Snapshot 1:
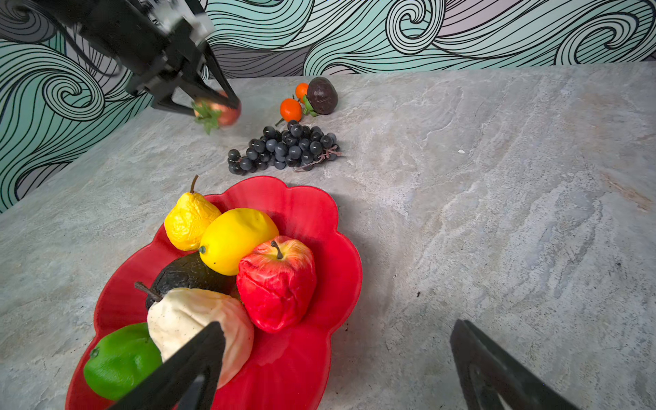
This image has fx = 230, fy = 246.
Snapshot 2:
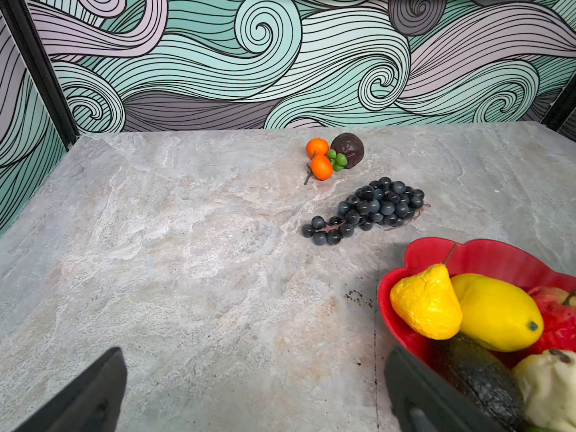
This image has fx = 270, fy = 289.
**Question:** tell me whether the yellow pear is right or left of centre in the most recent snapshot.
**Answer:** Right

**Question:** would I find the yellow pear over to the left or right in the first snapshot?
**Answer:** Left

